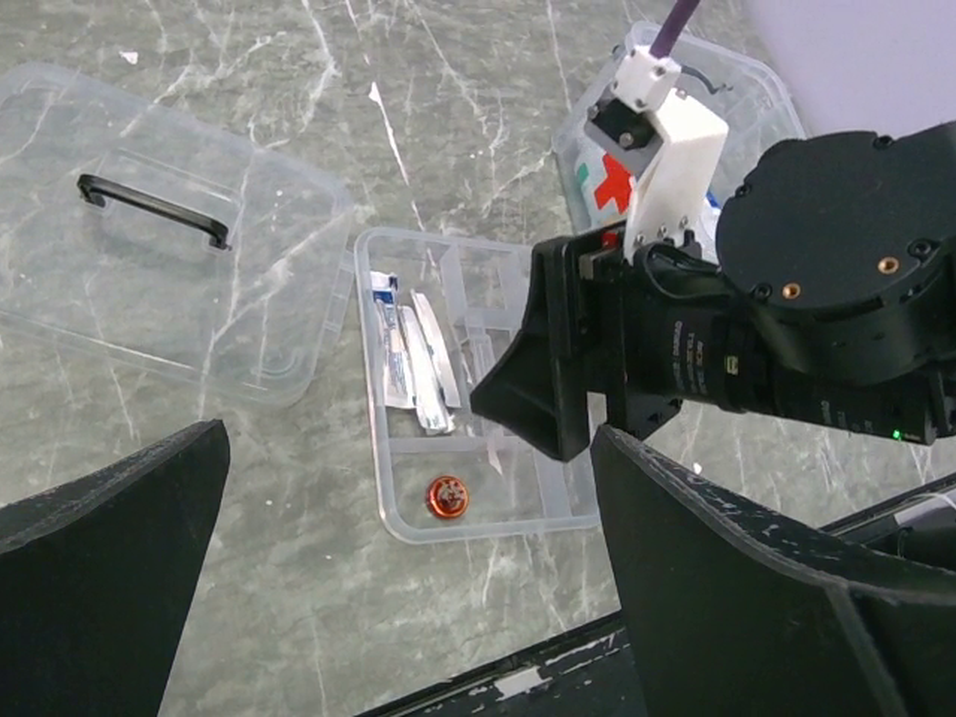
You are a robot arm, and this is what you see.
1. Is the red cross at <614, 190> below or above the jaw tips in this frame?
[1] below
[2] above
[2] above
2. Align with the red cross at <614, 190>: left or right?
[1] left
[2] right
[2] right
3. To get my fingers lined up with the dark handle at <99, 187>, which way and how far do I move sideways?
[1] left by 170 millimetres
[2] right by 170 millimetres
[1] left by 170 millimetres
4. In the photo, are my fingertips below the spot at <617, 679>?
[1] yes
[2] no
[2] no
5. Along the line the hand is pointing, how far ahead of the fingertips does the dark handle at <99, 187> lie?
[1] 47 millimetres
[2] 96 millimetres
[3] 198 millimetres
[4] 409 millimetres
[3] 198 millimetres
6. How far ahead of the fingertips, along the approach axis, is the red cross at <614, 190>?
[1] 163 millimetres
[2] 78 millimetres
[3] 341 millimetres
[3] 341 millimetres
